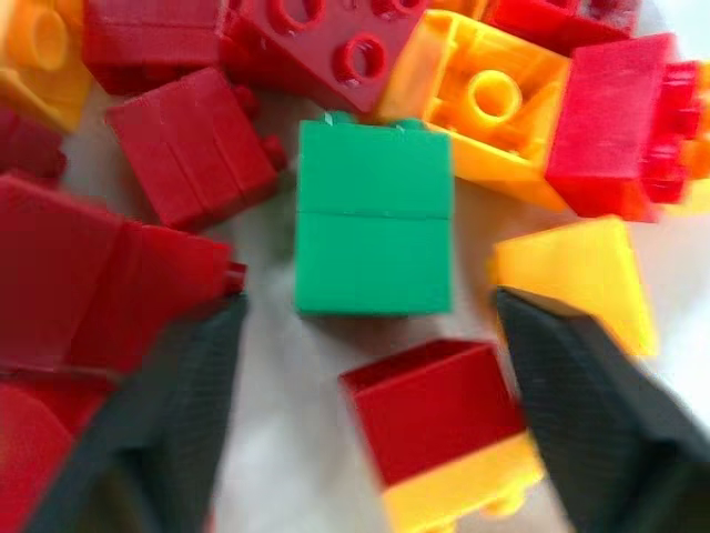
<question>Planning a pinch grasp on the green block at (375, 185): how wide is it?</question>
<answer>Best guess: 1.3 inches.</answer>
